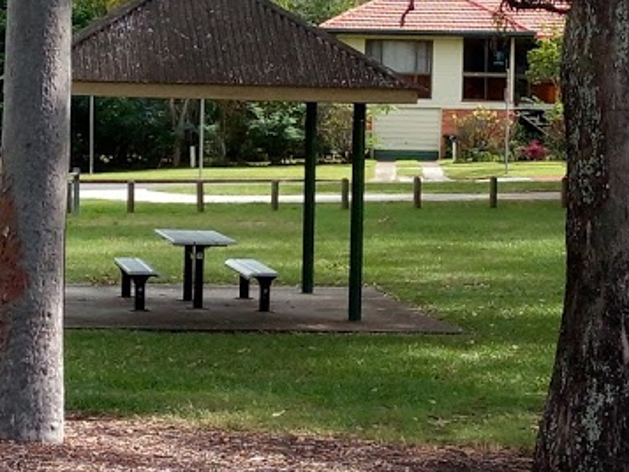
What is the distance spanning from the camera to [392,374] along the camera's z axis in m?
14.5

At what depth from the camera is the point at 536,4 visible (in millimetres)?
29169

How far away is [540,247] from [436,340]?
32.0 feet

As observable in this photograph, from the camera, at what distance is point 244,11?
57.6 ft

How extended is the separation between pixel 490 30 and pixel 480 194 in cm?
2006

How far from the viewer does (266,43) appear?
56.4 feet

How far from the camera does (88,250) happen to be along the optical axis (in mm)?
25426

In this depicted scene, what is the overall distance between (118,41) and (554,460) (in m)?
8.39

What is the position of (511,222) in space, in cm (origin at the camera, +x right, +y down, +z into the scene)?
(350, -24, 3063)

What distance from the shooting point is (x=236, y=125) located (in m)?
57.4

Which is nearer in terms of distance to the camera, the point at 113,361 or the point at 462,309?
the point at 113,361

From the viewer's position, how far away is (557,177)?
44989 millimetres

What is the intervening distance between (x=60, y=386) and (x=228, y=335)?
19.3ft

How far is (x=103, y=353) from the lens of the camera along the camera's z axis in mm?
15289

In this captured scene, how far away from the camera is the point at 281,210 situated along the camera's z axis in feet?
114

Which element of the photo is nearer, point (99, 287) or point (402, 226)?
point (99, 287)

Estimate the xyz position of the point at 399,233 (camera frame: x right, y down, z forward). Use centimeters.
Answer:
(142, -5, 2897)

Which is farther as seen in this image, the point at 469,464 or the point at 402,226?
the point at 402,226

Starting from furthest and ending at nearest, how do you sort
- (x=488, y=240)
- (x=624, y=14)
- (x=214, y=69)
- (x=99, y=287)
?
(x=488, y=240), (x=99, y=287), (x=214, y=69), (x=624, y=14)

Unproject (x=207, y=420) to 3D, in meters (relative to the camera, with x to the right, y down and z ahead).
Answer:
(-0.75, 1.28, 12.02)

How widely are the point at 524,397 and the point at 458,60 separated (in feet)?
152

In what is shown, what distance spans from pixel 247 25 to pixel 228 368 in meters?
4.28

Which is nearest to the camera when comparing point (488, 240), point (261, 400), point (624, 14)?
point (624, 14)
